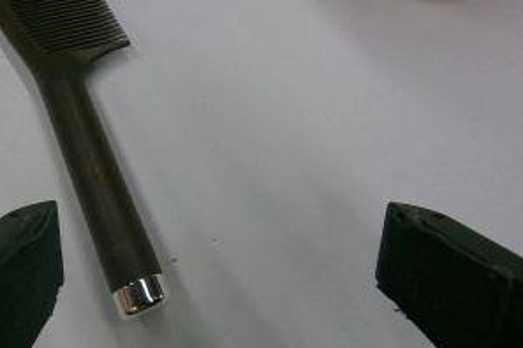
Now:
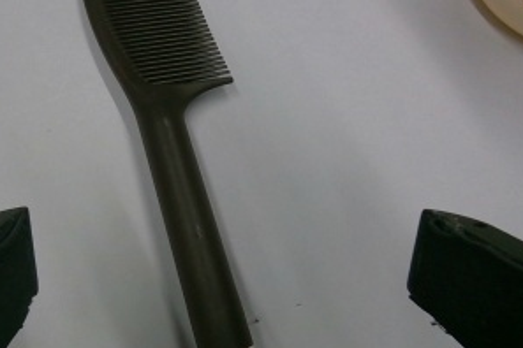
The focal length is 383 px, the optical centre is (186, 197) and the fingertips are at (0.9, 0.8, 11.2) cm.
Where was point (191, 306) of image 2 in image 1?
[97, 244]
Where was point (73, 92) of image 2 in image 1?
out of view
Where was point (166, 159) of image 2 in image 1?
[66, 116]
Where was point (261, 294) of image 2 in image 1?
[176, 235]
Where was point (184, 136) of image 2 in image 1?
[82, 94]
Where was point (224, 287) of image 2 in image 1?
[128, 222]
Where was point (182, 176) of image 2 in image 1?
[81, 128]
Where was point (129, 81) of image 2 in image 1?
[28, 52]
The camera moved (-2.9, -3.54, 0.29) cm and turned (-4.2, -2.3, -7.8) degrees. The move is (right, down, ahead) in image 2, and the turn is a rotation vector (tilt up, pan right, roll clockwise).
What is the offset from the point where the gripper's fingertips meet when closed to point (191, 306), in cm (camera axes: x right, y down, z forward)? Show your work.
In image 1: (97, 244)
Lens distortion: small
Without the rotation = (97, 244) rotated by (4.2, 2.3, 7.8) degrees = (110, 204)
Shift in y = 204 − 306 = -102 px
Pixels from centre = 204 − 197 = 7 px
Depth = (focal length × move down − pixels from centre × move ahead) ÷ shift = (383 × (-3.54) − 7 × 0.29) ÷ (-102) = (-1355.82 − 2.03) ÷ (-102) = -1357.85 ÷ (-102) = 13.3 cm
Right of the camera = (x − centre x) × depth ÷ focal length = (191 − 186) × 13.3 ÷ 383 = 0.2 cm
Down from the camera = (y − centre y) × depth ÷ focal length = (306 − 197) × 13.3 ÷ 383 = 3.8 cm
Offset = (right, down, depth) − fingertips = (0.2, 3.8, 13.3) − (0.9, 0.8, 11.2) = (-0.7, 3.0, 2.1) cm
Is that point where the fingertips would close? no
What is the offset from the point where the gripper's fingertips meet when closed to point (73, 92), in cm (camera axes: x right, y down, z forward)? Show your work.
In image 1: out of view, so can't triangulate
Depth ≈ 17.0 cm
Right of the camera = (x − centre x) × depth ÷ focal length = (73 − 186) × 17.0 ÷ 383 = -5.0 cm
Down from the camera = (y − centre y) × depth ÷ focal length = (92 − 197) × 17.0 ÷ 383 = -4.7 cm
Offset = (right, down, depth) − fingertips = (-5.0, -4.7, 17.0) − (0.9, 0.8, 11.2) = (-5.9, -5.5, 5.8) cm
Is that point where the fingertips would close? no
